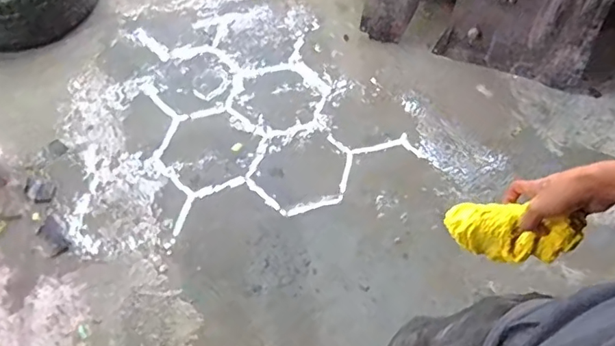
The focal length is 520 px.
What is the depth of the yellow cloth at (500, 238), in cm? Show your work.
Endpoints: (444, 225), (586, 225)
Physical span ~ 18.4 cm
Apparent span = 586 - 444 = 142 px
Distance from the camera = focal length * physical span / apparent span = 520 * 18.4 / 142 = 67.4 cm
